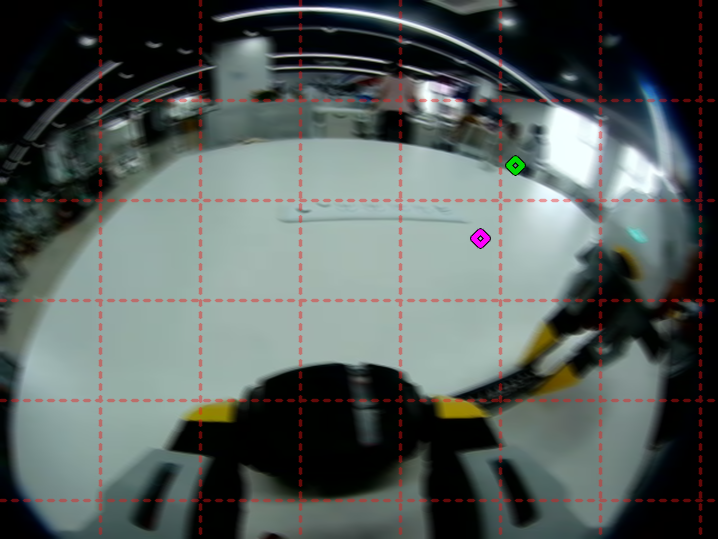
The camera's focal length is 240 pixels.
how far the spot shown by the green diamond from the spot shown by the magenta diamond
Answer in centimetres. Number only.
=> 396.9
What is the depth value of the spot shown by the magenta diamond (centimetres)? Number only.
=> 33.0
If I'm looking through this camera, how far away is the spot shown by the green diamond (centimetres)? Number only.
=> 272.8
